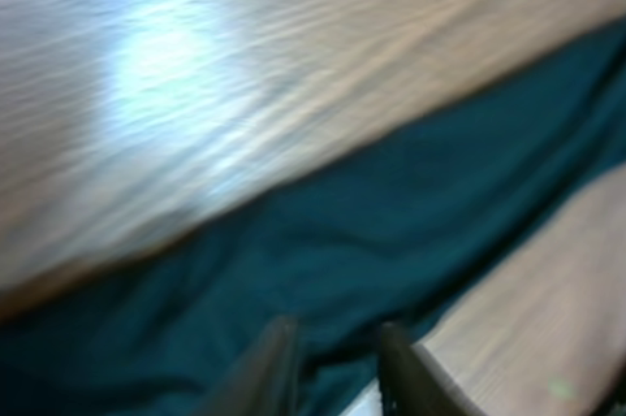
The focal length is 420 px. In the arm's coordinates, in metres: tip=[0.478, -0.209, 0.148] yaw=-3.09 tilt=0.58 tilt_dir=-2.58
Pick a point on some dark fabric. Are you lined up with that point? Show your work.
Dark fabric: at (358, 248)
Where the gripper would land: (196, 200)
Offset right in the picture: about 0.102 m
Offset up in the picture: about -0.042 m
Picture right, in the arm's axes = (cos(yaw), sin(yaw)) = (cos(-3.09), sin(-3.09)) = (-0.999, -0.052)
Picture up, in the arm's axes = (-sin(yaw), cos(yaw)) = (0.052, -0.999)
Move = offset right * picture right + offset up * picture up = 0.102 * (-0.999, -0.052) + (-0.042) * (0.052, -0.999) = (-0.104, 0.037) m
Target = tip + move = (0.478, -0.209) + (-0.104, 0.037) = (0.374, -0.172) m
Length of the move = sqrt((-0.104)^2 + 0.037^2) = 0.110 m
Lined up (within 0.02 m)? 0.110 >= 0.02, so no
